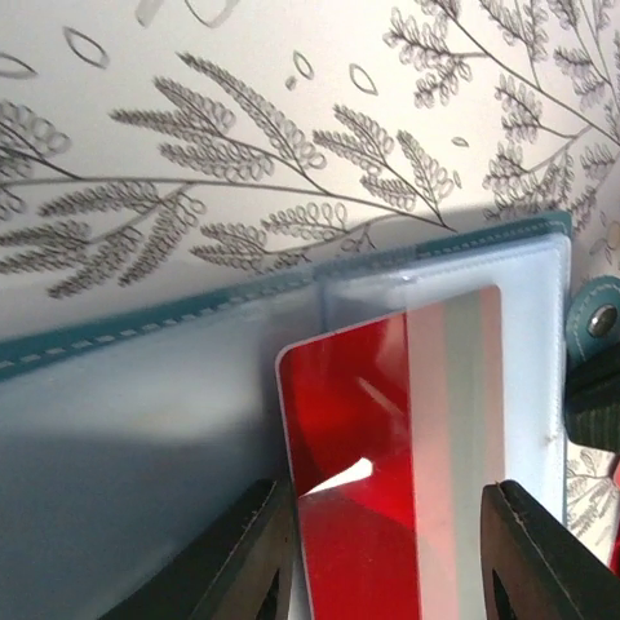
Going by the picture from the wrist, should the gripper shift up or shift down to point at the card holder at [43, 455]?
up

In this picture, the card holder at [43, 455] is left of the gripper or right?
left

